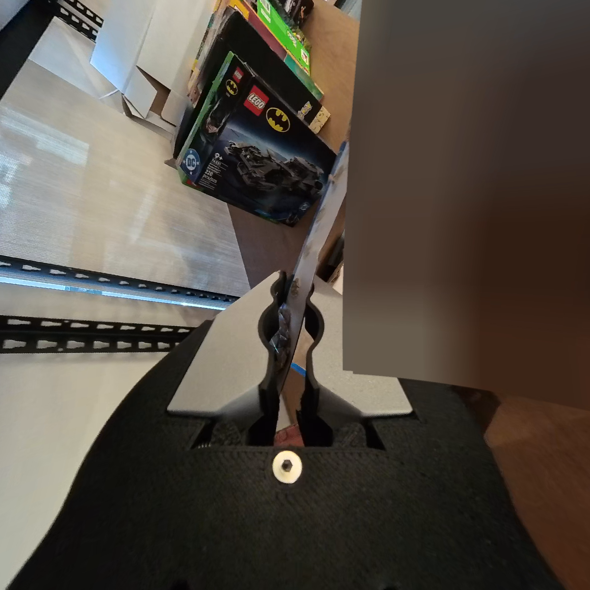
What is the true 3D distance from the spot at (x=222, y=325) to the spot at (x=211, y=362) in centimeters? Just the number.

1.8

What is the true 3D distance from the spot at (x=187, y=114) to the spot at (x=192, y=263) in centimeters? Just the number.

31.8

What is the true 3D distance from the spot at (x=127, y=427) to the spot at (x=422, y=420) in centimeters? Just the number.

7.4

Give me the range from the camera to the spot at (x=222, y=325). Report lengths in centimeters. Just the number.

9.3

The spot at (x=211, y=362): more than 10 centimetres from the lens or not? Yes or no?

No

